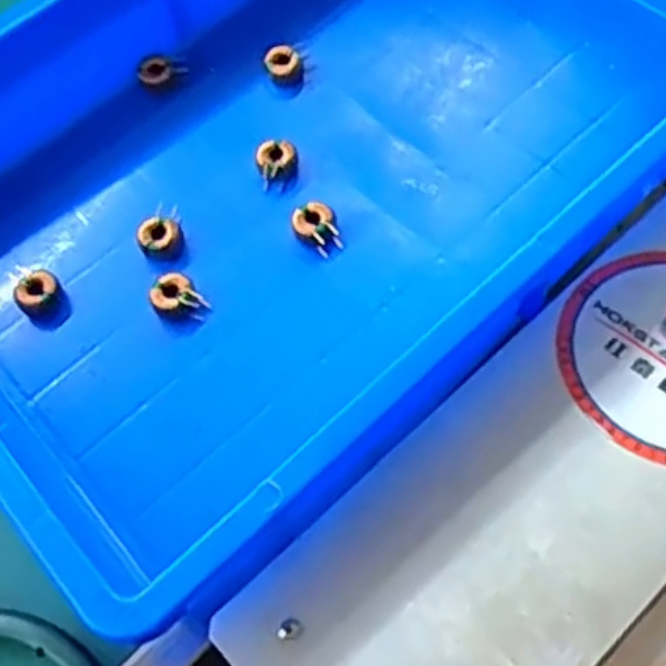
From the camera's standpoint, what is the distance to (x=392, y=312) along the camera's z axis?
1.480ft

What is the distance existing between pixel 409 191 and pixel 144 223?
13.8 cm

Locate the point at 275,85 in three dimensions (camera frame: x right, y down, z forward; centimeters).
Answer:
(-3.3, -14.2, 51.9)

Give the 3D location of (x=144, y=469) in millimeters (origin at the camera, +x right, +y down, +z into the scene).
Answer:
(-84, 61, 421)

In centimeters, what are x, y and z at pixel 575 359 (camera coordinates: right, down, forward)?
(10.1, 1.1, 39.0)

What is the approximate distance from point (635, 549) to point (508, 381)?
0.080m

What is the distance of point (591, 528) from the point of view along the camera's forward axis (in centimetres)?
36.1

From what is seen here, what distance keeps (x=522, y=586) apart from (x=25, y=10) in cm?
35.7

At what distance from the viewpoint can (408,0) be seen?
21.48 inches

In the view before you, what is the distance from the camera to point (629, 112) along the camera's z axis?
1.599ft

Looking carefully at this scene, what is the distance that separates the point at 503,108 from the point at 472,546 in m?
0.249

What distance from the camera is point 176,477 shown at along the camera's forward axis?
416mm

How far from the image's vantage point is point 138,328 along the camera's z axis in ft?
1.481

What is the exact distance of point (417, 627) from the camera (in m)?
0.349

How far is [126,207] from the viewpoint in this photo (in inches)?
18.76

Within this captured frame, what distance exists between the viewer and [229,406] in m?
0.431

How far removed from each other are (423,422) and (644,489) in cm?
8.8

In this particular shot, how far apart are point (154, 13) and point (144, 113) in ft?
0.185

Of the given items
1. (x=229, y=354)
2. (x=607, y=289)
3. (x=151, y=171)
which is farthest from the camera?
(x=151, y=171)

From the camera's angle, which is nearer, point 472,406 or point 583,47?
point 472,406

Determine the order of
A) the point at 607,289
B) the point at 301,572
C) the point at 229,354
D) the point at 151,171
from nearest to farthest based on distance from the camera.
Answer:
the point at 301,572 → the point at 607,289 → the point at 229,354 → the point at 151,171

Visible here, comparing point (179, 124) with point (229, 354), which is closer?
point (229, 354)
